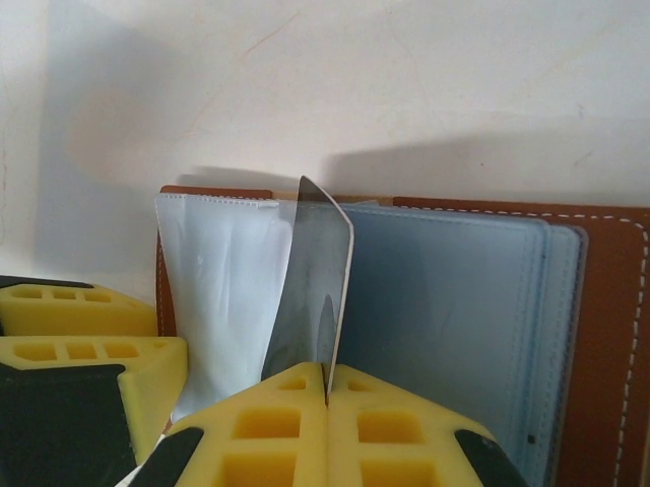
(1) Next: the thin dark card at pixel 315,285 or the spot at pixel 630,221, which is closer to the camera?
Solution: Between the thin dark card at pixel 315,285 and the spot at pixel 630,221, the one that comes first in depth is the spot at pixel 630,221.
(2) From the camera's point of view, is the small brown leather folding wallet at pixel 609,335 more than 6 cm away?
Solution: Yes
